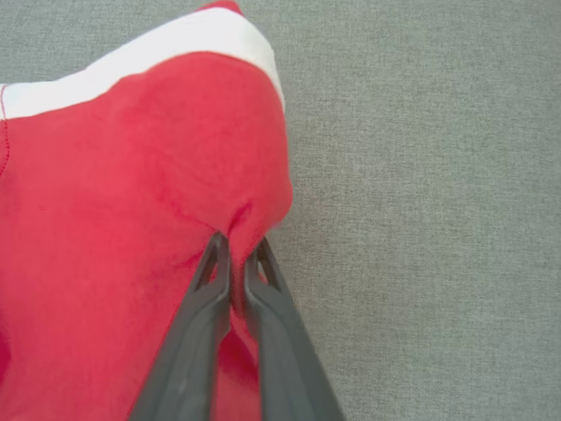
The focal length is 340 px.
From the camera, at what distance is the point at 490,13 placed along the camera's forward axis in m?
0.216

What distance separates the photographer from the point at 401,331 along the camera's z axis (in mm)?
173

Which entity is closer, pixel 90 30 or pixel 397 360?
pixel 397 360

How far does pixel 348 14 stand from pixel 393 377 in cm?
20.9

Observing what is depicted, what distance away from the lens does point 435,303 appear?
17.7 centimetres

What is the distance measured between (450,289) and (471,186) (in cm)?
5.7

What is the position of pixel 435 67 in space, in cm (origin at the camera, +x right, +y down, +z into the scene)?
(9.1, -8.4, 20.2)

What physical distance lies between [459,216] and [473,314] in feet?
0.164

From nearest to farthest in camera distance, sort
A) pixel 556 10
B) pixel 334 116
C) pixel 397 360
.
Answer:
pixel 397 360 → pixel 334 116 → pixel 556 10

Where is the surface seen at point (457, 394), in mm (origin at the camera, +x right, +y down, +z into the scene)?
(87, 90, 171)

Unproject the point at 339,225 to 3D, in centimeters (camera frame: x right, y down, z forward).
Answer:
(3.0, 0.8, 17.9)

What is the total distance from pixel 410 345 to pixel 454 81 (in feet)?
0.493

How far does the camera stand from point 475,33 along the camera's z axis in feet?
0.691

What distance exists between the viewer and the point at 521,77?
0.205 meters

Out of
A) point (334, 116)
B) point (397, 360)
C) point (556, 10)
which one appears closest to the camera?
point (397, 360)

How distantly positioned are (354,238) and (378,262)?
0.017m

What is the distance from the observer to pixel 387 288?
17.6 cm

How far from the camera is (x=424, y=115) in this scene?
195 mm

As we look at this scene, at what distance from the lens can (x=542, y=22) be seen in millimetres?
217

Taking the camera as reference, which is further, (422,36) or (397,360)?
(422,36)

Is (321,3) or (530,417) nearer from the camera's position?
(530,417)

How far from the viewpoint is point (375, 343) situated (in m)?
0.172

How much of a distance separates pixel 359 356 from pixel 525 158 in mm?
142
